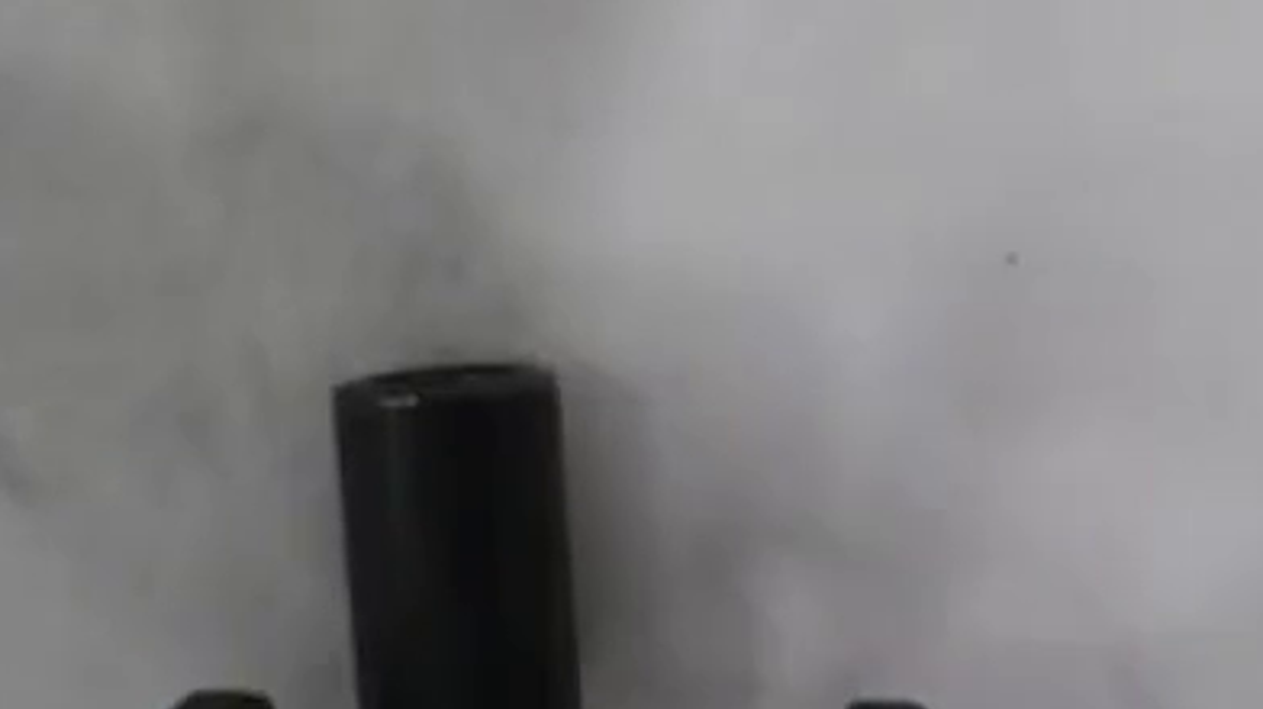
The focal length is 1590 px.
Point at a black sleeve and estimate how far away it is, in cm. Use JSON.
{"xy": [462, 597], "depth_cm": 11.8}
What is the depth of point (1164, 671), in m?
0.14
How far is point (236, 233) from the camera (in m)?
0.13
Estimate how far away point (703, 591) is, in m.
0.14
